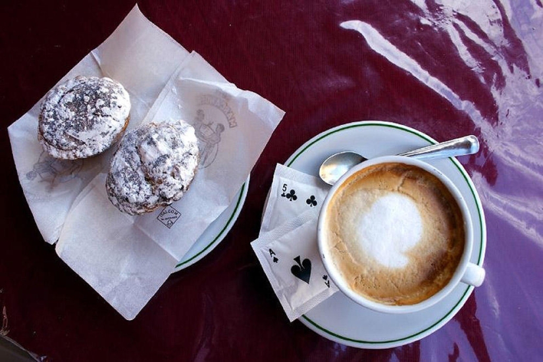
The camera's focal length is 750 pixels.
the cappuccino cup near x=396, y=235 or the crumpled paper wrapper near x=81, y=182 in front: The cappuccino cup.
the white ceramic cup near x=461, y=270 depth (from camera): 45.1 cm.
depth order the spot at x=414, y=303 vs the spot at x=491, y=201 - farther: The spot at x=491, y=201.
